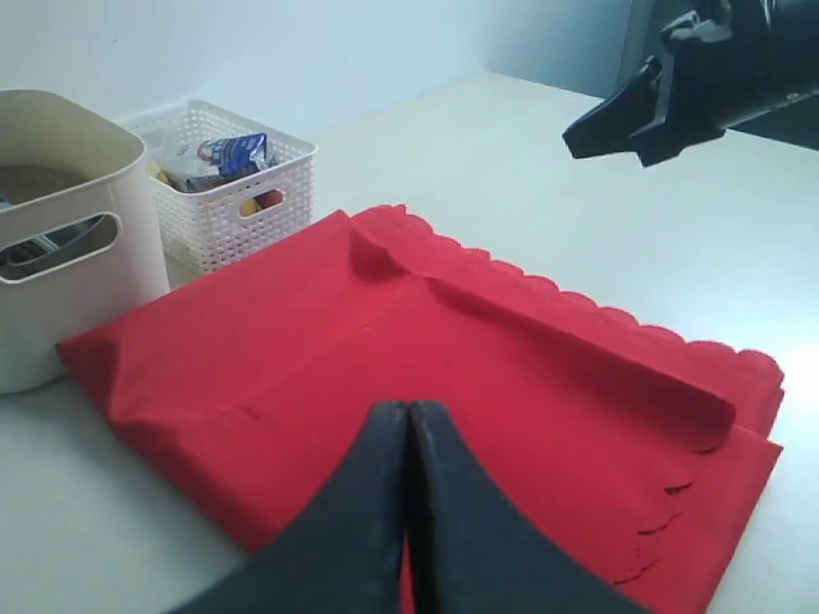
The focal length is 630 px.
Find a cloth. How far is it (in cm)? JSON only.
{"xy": [422, 360], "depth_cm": 46.9}
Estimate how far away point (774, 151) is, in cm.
81.5
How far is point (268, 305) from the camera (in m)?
0.508
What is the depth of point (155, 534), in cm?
35.9
